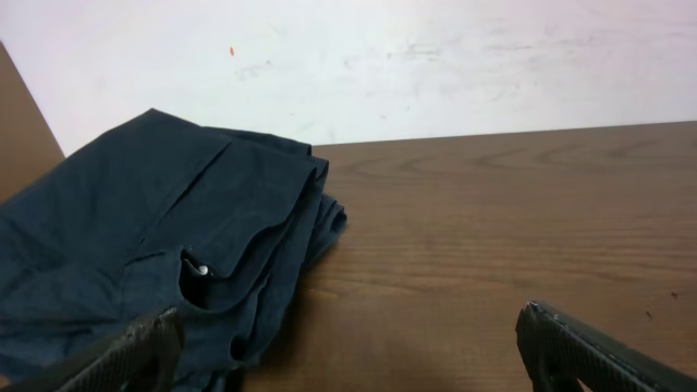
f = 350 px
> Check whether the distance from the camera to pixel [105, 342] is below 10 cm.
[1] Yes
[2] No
[1] Yes
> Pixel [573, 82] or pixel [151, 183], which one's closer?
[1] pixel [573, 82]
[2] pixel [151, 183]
[2] pixel [151, 183]
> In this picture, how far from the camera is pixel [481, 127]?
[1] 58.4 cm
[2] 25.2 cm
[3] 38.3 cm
[1] 58.4 cm
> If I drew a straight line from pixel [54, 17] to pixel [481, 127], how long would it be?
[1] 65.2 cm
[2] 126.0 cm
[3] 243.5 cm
[1] 65.2 cm
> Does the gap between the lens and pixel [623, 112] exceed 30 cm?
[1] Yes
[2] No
[1] Yes
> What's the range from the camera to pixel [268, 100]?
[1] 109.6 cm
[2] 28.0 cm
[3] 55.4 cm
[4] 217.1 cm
[3] 55.4 cm
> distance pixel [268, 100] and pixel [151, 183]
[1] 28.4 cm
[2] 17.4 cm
[1] 28.4 cm
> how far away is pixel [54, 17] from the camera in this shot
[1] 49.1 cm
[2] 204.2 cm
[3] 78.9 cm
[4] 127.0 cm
[1] 49.1 cm
